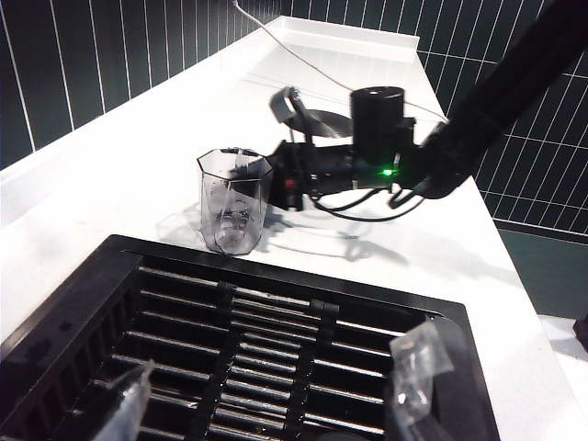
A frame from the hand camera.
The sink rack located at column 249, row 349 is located 36.4 cm from the end effector's fingertips.
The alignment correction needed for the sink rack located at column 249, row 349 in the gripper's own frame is 4.9 cm to the left and 25.4 cm down.
